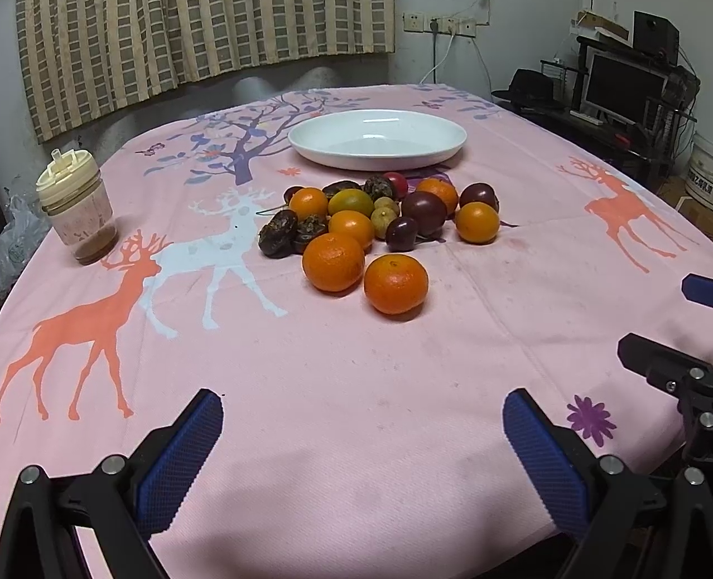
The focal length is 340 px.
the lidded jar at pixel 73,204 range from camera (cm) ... 26.3
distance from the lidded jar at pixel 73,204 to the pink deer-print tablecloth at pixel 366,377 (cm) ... 34.3
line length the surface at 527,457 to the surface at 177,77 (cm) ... 125.5
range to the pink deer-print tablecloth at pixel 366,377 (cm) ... 19.5
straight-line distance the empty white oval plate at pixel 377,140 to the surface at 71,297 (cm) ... 46.8
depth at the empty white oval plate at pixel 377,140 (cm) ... 49.9
